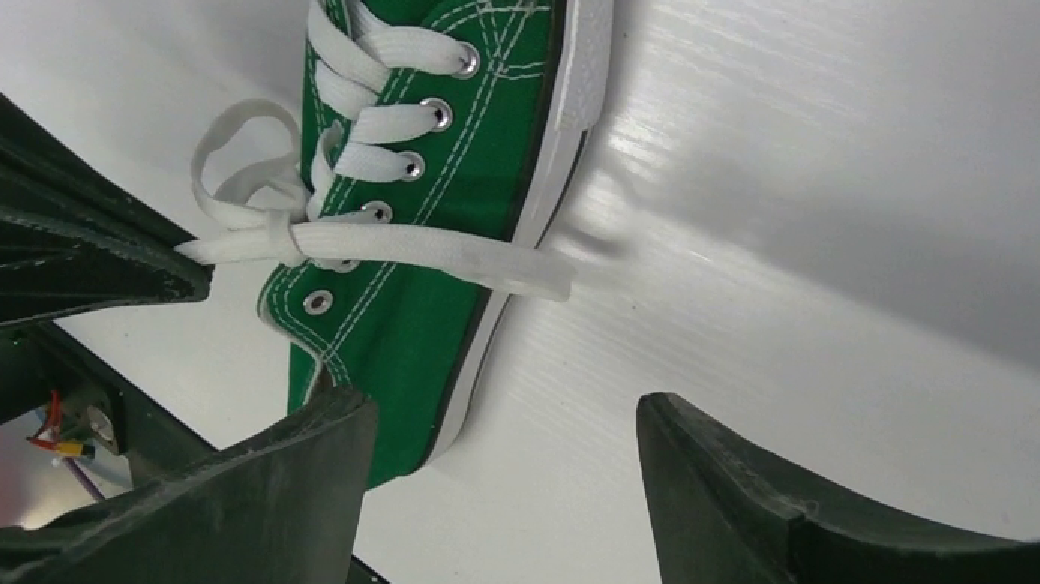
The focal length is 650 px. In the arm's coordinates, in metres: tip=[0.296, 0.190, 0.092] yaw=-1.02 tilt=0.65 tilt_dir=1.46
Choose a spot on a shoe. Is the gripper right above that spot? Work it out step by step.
Shoe: pixel (455, 41)
Spot straight below the gripper: (639, 268)
Gap right in the picture ~ -0.041 m
Gap up in the picture ~ 0.070 m
Picture right, in the arm's axes = (cos(yaw), sin(yaw)) = (cos(-1.02), sin(-1.02)) = (0.523, -0.852)
Picture up, in the arm's axes = (-sin(yaw), cos(yaw)) = (0.852, 0.523)
Move = gap right * picture right + gap up * picture up = -0.041 * (0.523, -0.852) + 0.070 * (0.852, 0.523) = (0.038, 0.072) m
New position = tip + move = (0.296, 0.190) + (0.038, 0.072) = (0.334, 0.262) m
Distance to move = sqrt(0.038**2 + 0.072**2) = 0.081 m
Lined up (within 0.02 m)? 0.081 >= 0.02, so no
